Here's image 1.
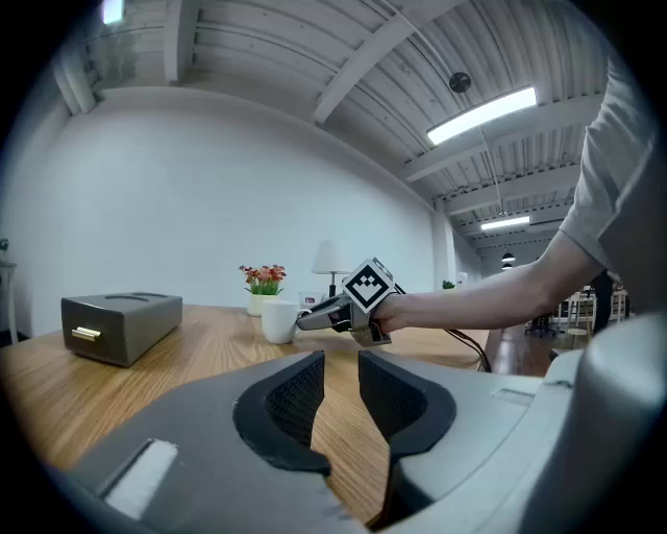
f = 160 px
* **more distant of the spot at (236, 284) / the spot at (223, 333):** The spot at (236, 284)
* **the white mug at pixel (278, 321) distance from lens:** 0.28 meters
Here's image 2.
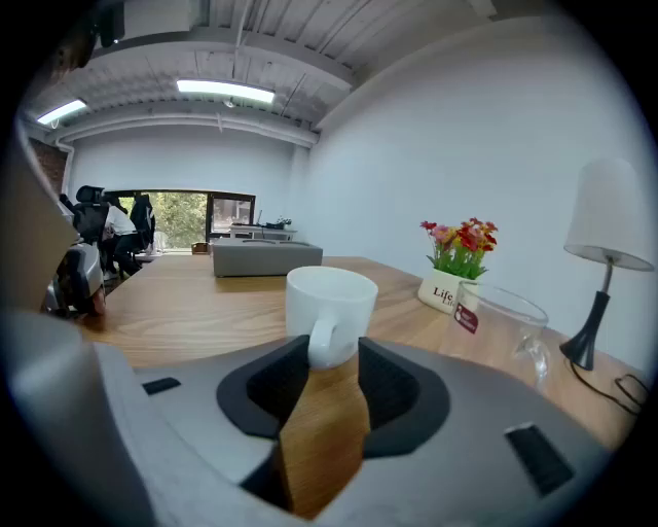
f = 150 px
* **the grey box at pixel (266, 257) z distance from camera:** 0.32 meters
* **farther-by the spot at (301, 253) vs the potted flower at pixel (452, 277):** 0.10 meters
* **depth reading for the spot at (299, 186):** 2.90 meters
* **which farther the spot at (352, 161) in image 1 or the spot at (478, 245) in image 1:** The spot at (478, 245) in image 1
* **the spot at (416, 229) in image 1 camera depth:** 2.32 meters
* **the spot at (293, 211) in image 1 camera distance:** 1.32 meters
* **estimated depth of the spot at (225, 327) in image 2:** 0.15 meters
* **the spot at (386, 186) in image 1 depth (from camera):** 2.00 meters
